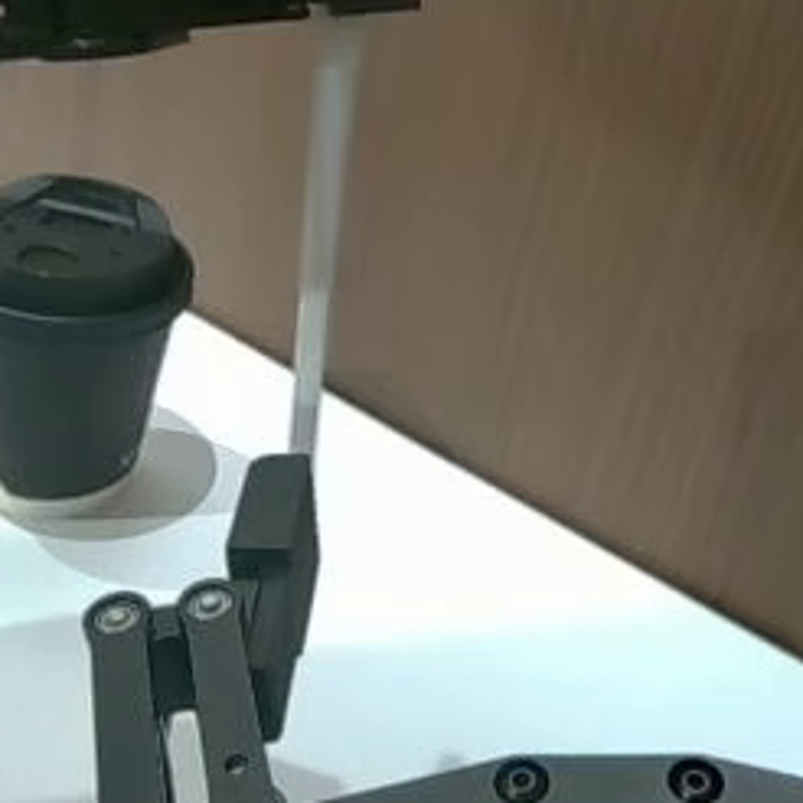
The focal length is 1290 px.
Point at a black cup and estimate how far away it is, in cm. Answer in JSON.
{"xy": [63, 275], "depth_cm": 42.6}
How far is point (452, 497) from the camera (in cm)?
53.8
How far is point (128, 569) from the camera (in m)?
0.459
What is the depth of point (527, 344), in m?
0.529
